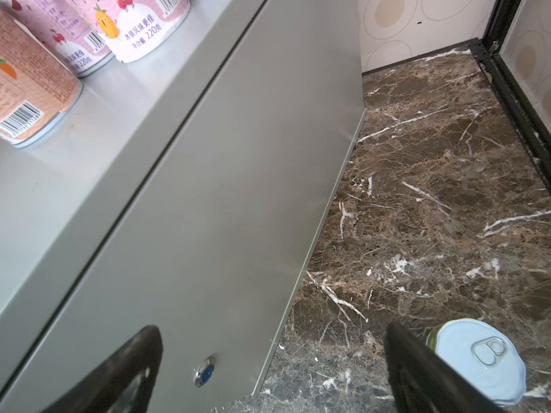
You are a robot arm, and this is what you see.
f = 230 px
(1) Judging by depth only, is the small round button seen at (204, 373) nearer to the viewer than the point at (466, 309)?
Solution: yes
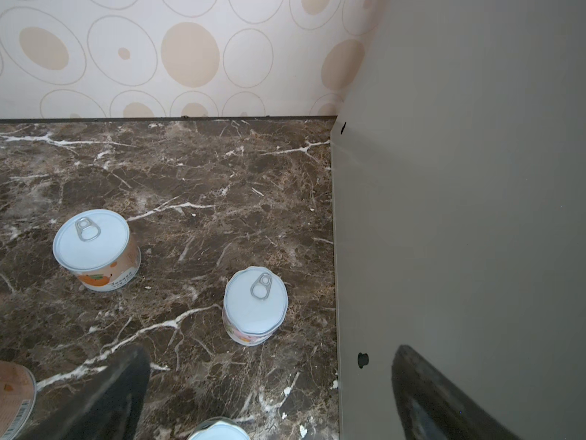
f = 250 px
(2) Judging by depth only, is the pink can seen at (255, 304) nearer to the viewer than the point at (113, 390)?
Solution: no
